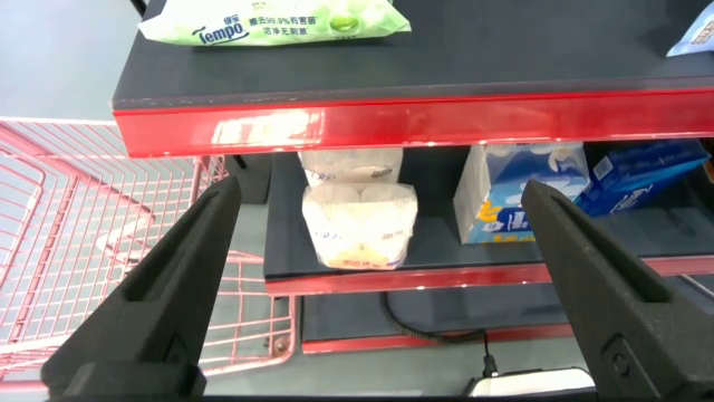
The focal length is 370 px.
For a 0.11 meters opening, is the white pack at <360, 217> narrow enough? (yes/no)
No
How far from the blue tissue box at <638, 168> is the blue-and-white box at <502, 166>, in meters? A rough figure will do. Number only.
0.23
